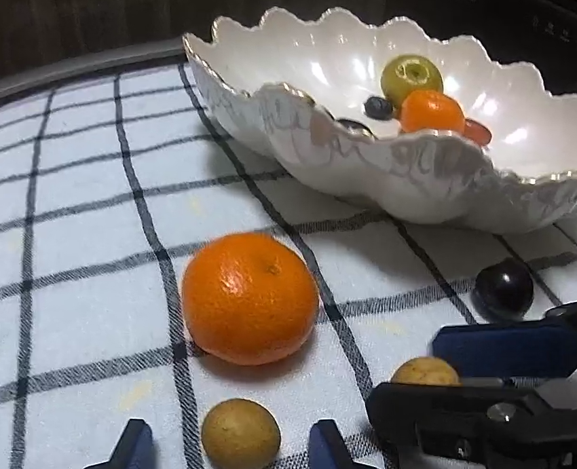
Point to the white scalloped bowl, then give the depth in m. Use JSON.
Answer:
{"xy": [439, 181], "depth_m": 0.151}

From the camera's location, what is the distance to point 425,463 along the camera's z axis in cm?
11.5

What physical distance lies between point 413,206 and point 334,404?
88 mm

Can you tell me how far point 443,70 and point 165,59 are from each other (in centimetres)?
55.3

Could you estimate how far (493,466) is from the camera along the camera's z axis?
63 millimetres

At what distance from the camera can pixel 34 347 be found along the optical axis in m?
0.132

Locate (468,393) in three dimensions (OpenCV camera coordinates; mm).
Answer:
(45, 36, 89)

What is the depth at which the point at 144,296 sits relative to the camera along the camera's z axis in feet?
0.521

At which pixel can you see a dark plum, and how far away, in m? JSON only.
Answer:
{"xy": [504, 288], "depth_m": 0.161}

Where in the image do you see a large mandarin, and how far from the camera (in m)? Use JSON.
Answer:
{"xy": [249, 298], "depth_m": 0.123}

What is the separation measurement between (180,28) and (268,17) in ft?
1.529

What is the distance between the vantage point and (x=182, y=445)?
0.112 m

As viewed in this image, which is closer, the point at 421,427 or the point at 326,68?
the point at 421,427

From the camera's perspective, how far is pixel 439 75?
0.288 meters

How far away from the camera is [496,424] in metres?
0.070

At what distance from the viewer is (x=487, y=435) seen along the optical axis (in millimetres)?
71

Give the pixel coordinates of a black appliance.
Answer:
(507, 5)

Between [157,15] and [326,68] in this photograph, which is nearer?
[326,68]

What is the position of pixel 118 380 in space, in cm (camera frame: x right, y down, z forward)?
(-5.8, 4.9, 12.7)

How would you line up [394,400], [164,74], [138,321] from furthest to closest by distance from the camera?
[164,74] → [138,321] → [394,400]

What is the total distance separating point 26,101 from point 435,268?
0.374m
